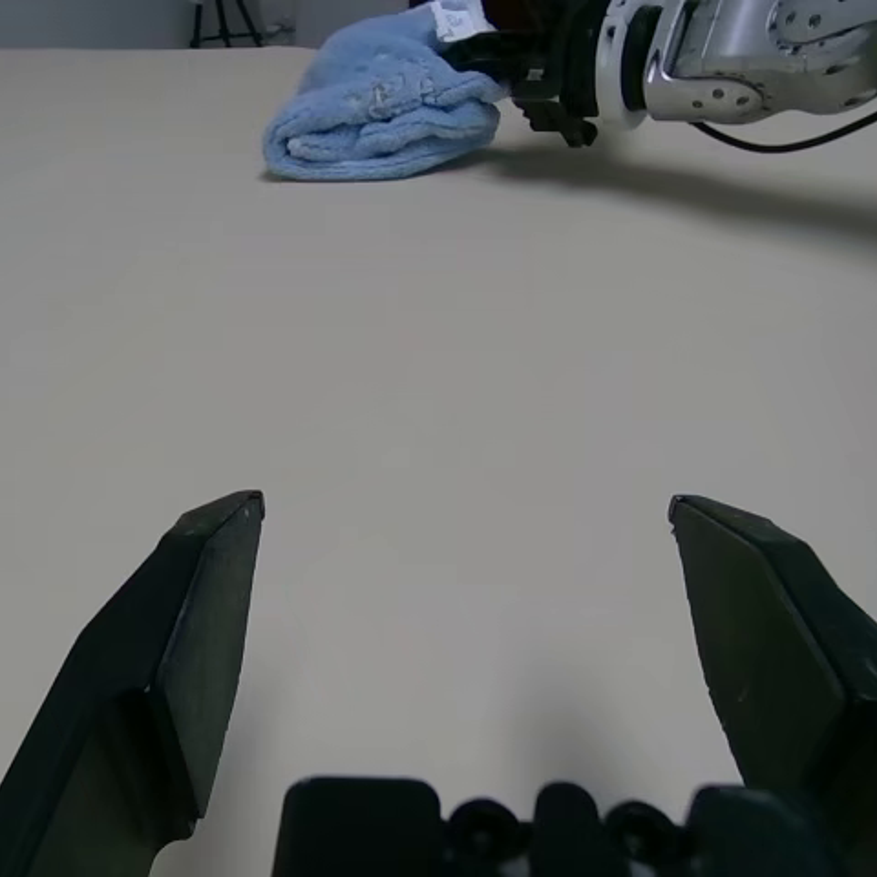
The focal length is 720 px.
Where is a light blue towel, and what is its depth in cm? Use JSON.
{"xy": [380, 110], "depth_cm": 43.1}
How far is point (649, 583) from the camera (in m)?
0.205
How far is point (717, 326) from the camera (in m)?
0.295
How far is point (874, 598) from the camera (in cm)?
19.5
